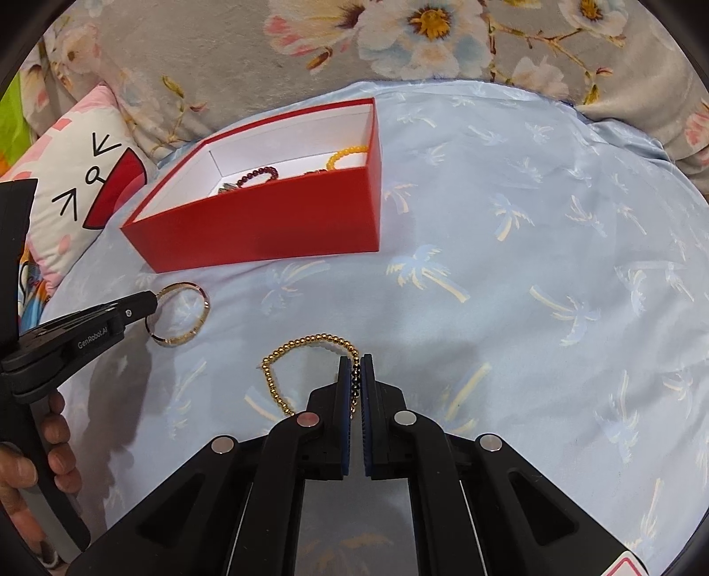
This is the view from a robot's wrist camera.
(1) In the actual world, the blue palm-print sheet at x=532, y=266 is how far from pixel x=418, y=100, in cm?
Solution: 30.8
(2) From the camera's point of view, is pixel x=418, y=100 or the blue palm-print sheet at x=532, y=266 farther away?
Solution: pixel x=418, y=100
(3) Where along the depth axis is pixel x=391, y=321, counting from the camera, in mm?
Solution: 152
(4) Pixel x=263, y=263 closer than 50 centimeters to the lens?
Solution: Yes
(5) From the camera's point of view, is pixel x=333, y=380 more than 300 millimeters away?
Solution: No
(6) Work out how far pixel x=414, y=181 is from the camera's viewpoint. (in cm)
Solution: 23.0
